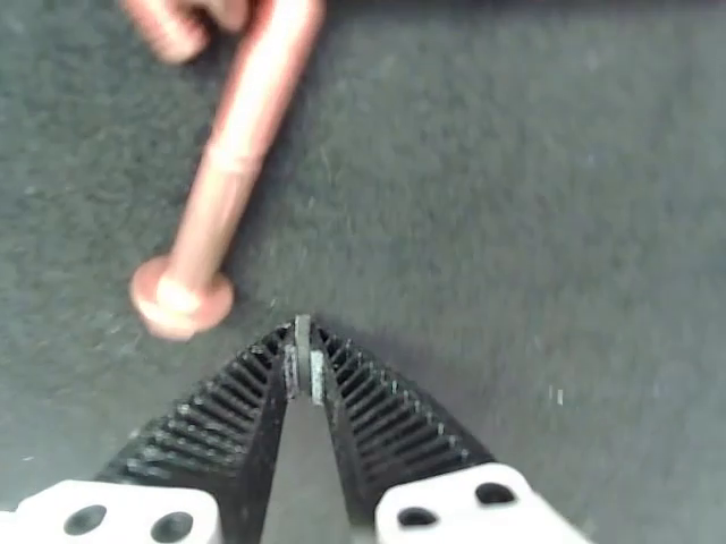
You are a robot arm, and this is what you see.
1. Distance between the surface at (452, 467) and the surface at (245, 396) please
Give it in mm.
about 41 millimeters
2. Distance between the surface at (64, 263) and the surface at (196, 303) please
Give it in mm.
about 43 millimeters
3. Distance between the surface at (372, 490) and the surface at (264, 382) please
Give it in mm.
about 37 millimeters
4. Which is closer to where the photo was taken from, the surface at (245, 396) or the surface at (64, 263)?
the surface at (245, 396)
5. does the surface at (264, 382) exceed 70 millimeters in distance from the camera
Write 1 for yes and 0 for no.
1
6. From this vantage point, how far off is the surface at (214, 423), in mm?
about 90 millimeters
